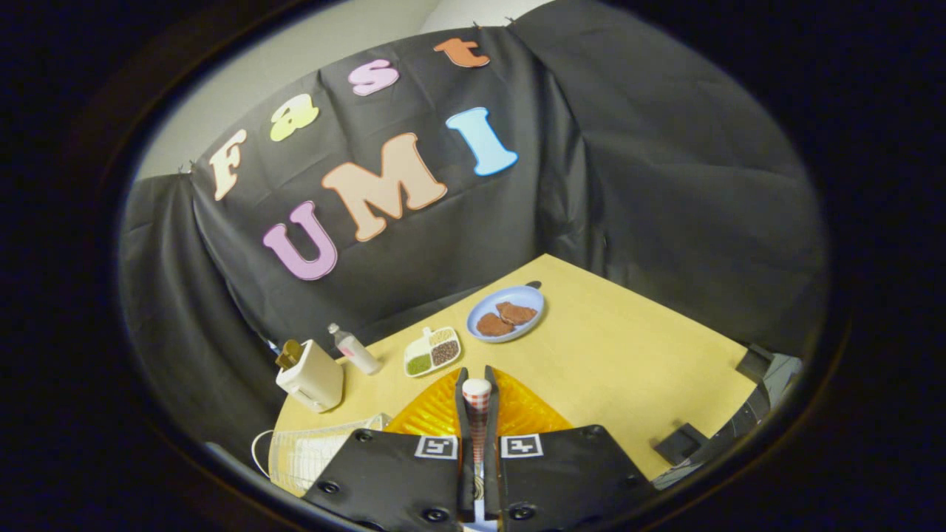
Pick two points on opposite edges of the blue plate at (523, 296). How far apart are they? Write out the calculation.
Real size ≈ 20.2 cm
Opposite edges: (467, 328), (543, 302)
Size in pixels = √((543 − 467)² + (328 − 302)²) = 80 px
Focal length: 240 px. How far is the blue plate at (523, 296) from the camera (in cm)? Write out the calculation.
Distance = focal length × real size ÷ size in pixels = 240 × 20.2 ÷ 80 = 60.6 cm
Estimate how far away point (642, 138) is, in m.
0.561
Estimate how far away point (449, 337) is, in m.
0.602
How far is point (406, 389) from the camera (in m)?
0.501
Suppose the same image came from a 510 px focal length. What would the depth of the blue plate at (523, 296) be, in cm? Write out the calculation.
Distance = focal length × real size ÷ size in pixels = 510 × 20.2 ÷ 80 = 128.8 cm
